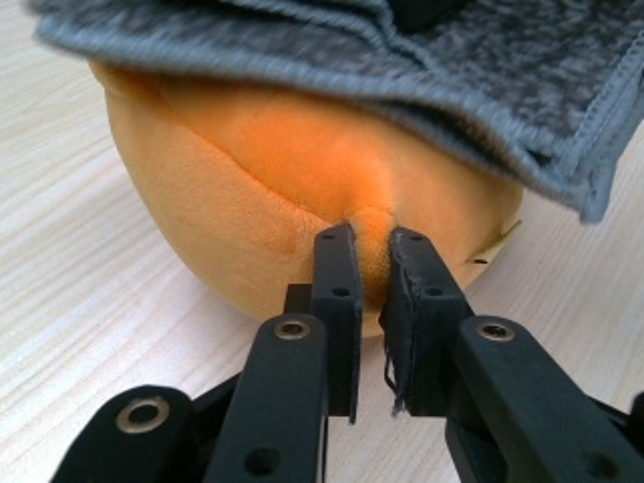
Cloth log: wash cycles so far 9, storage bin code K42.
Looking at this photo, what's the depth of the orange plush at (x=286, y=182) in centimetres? 9.3 centimetres
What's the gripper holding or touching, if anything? a pinch of the orange plush
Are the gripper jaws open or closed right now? The jaws are nearly closed, with just a narrow gap between the tips.
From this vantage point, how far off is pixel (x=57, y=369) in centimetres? 16.3 centimetres
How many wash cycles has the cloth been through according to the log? The log says it has been through 9 wash cycles.
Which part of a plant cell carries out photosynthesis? Photosynthesis takes place in the chloroplasts.
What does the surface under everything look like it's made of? It looks like pale wood or a wood-grain laminate.
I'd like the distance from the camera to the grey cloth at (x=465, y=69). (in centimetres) 10.6 centimetres
